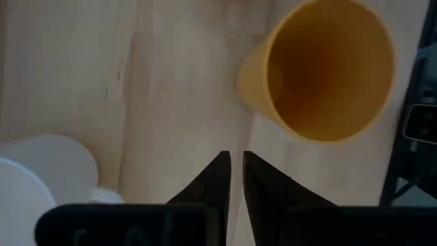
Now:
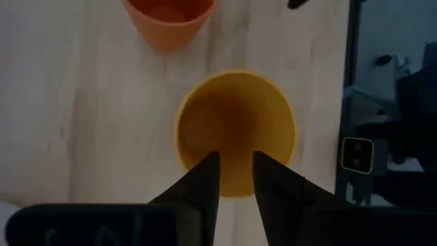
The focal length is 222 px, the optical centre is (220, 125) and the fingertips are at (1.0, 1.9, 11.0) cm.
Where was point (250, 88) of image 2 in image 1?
[340, 25]
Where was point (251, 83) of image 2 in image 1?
[343, 17]
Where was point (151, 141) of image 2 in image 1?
[205, 92]
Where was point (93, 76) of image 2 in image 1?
[150, 18]
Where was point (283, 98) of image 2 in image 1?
[386, 37]
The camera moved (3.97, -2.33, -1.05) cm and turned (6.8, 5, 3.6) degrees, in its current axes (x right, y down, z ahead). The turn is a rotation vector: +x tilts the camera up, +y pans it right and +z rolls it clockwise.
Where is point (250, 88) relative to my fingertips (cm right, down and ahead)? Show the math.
Match in image 1: (340, 25)
Lens distortion: small
Corrected for the turn = (340, 25) rotated by (-6.8, -5, -3.6) degrees = (306, 52)
Parallax in x = 306 − 250 = 56 px
Pixels from centre = 306 − 220 = 86 px
Depth = (focal length × move right − pixels from centre × move ahead) ÷ parallax = (222 × 3.97 − 86 × (-1.05)) ÷ 56 = (881.34 − (-90.3)) ÷ 56 = 971.64 ÷ 56 = 17.4 cm
Right of the camera = (x − centre x) × depth ÷ focal length = (250 − 220) × 17.4 ÷ 222 = 2.4 cm
Down from the camera = (y − centre y) × depth ÷ focal length = (88 − 125) × 17.4 ÷ 222 = -2.9 cm
From the fingertips = (right, down, depth) − fingertips = (2.4, -2.9, 17.4) − (1.0, 1.9, 11.0) = (1.4, -4.8, 6.4) cm
Would closing now pinch that exact spot? no
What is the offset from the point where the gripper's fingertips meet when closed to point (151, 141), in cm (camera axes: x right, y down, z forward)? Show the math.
Match in image 1: (205, 92)
Lens distortion: small
Corrected for the turn = (205, 92) rotated by (-6.8, -5, -3.6) degrees = (184, 120)
Parallax in x = 184 − 151 = 33 px
Pixels from centre = 184 − 220 = -36 px
Depth = (focal length × move right − pixels from centre × move ahead) ÷ parallax = (222 × 3.97 − (-36) × (-1.05)) ÷ 33 = (881.34 − 37.8) ÷ 33 = 843.54 ÷ 33 = 25.6 cm
Right of the camera = (x − centre x) × depth ÷ focal length = (151 − 220) × 25.6 ÷ 222 = -8.0 cm
Down from the camera = (y − centre y) × depth ÷ focal length = (141 − 125) × 25.6 ÷ 222 = 1.8 cm
From the fingertips = (right, down, depth) − fingertips = (-8.0, 1.8, 25.6) − (1.0, 1.9, 11.0) = (-9.0, -0.1, 14.6) cm
Would closing now pinch that exact spot? no
